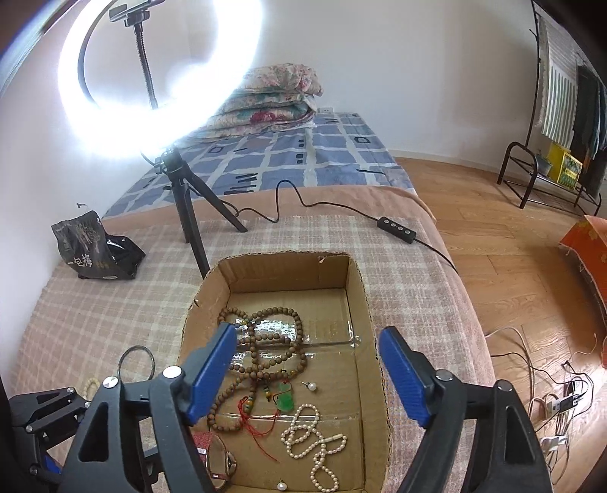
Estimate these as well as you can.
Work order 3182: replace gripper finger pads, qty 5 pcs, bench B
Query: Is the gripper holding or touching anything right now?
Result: No, the jaws are open with nothing between them.
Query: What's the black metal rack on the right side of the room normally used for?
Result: It's normally used for hanging clothes.
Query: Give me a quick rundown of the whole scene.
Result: A robot with two blue-padded jaws is over an open cardboard box of beaded jewelry, set on a plaid cover. A lit ring light on a black tripod stands behind it, with folded bedding further back. To the right there's a wood floor with loose cables and a clothes rack.
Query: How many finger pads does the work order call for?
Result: 5 pcs
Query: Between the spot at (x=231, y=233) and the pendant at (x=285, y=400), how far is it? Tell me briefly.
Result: Close to 30.2cm.
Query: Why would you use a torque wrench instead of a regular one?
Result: It lets you tighten a fastener to a set torque so you don't over- or under-tighten it.
